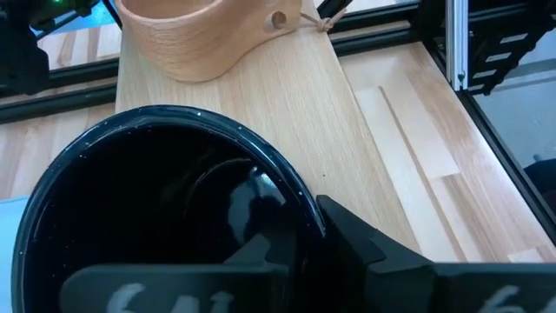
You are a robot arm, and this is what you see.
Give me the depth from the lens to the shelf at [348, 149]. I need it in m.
Looks like 0.185 m.

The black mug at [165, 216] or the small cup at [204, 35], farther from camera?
My answer is the small cup.

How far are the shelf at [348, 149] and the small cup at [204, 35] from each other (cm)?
They're about 12.9 cm apart.

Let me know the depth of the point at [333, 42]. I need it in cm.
Estimated at 41.3 cm.

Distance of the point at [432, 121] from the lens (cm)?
Estimated at 35.9 cm.

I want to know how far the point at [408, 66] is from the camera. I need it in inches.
It's roughly 15.8 in from the lens.

